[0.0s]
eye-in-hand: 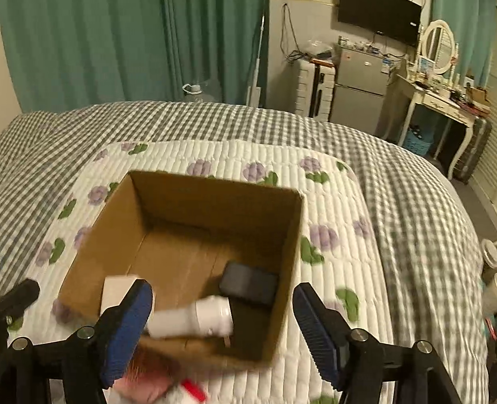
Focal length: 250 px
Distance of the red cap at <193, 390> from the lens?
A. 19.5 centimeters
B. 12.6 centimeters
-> A
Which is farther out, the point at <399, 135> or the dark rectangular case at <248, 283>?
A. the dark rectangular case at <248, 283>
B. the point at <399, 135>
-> B
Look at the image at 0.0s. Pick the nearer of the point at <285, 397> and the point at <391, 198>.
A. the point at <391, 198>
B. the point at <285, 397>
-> B
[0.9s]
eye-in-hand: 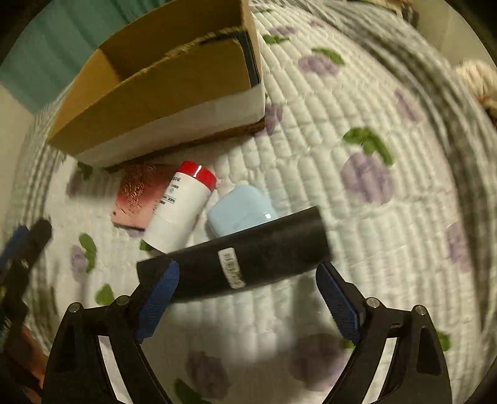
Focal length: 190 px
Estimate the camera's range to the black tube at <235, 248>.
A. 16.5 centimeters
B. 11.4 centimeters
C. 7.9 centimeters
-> B
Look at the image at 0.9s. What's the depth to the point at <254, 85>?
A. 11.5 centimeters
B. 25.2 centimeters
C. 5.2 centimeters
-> A
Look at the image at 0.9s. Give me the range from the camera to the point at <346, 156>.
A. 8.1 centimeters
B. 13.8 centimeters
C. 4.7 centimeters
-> B
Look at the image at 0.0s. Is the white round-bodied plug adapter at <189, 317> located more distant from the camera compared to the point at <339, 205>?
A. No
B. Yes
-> A
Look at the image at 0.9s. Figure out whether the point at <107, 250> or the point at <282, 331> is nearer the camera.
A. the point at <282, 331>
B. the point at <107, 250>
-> A
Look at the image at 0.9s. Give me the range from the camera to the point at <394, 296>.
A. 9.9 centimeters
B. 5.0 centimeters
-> A
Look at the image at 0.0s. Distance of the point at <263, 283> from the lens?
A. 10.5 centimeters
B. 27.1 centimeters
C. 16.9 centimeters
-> B
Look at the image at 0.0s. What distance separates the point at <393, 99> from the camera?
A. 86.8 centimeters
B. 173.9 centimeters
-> B
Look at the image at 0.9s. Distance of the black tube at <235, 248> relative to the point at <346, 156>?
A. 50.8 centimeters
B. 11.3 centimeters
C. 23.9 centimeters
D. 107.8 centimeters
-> B
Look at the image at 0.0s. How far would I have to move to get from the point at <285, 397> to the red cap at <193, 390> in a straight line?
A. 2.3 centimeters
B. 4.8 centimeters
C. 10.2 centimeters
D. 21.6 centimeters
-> C
